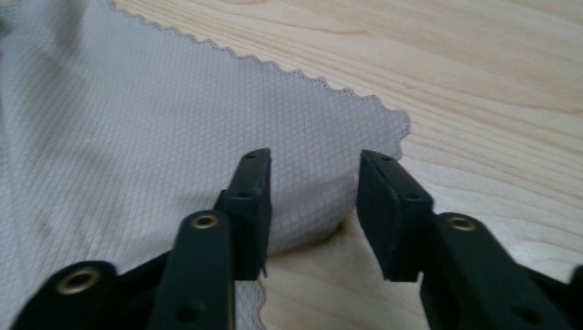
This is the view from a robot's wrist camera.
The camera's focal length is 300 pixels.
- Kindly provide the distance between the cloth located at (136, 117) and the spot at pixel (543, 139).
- From the cloth located at (136, 117) to the spot at pixel (543, 139) it is 190 mm.
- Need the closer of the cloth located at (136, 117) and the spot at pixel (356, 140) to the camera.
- Checking the cloth located at (136, 117) against the spot at pixel (356, 140), the one with less depth is the spot at pixel (356, 140).
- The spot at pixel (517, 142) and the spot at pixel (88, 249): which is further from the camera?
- Of the spot at pixel (517, 142) and the spot at pixel (88, 249), the one sitting further away is the spot at pixel (517, 142).
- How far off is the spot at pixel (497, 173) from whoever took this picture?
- Seen from the camera, the spot at pixel (497, 173) lies at a depth of 125 mm.
